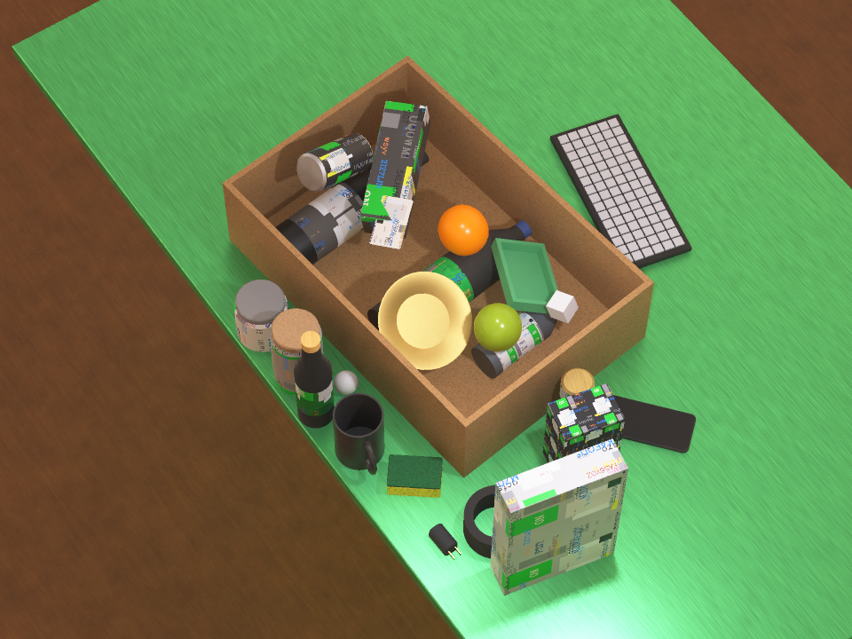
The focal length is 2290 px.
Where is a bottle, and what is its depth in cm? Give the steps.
Pixel: (313, 383)
Edges: (294, 381), (332, 378)
Size in the image = sqrt((332 - 294)^2 + (381 - 378)^2) = 38 px
True size ≈ 6.0 cm
Depth = focal length * true size / size in the image = 2290 * 6.0 / 38 = 361.6 cm
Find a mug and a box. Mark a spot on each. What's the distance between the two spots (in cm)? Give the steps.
Mug: at (358, 431), depth ≈ 368.8 cm
Box: at (396, 160), depth ≈ 378.3 cm
Gap in the image plane ≈ 44.8 cm
Depth gap = 378.3 - 368.8 = 9.5 cm
Distance = sqrt(gap in the image plane^2 + depth gap^2) = sqrt(44.8^2 + 9.5^2) = 45.8 cm
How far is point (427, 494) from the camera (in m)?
3.623
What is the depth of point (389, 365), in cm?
361.5
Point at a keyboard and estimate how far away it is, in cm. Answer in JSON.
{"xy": [620, 191], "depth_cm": 392.0}
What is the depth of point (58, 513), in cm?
461.6
